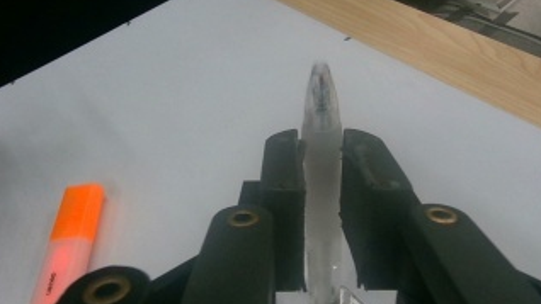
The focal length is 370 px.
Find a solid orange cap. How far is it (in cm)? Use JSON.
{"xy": [82, 201], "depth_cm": 23.6}
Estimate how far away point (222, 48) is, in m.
0.346
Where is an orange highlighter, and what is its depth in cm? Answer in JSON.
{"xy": [72, 236], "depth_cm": 22.1}
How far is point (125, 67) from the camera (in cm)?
34.6
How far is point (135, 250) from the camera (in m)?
0.229
